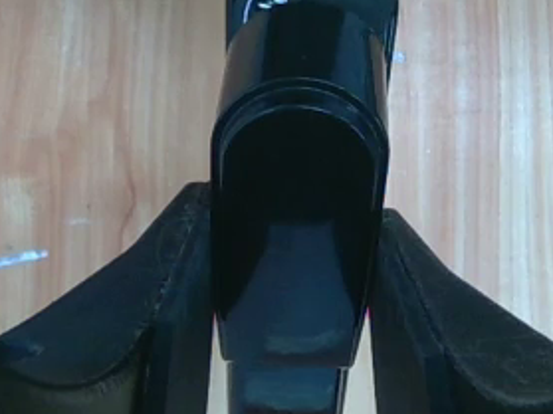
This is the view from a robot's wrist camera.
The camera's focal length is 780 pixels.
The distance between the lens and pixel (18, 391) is 0.04 metres.
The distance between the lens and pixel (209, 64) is 0.30 metres.
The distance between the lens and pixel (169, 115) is 0.31 metres.
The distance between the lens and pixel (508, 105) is 0.30 metres.
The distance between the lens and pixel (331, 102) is 0.11 metres.
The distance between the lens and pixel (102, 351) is 0.08 metres.
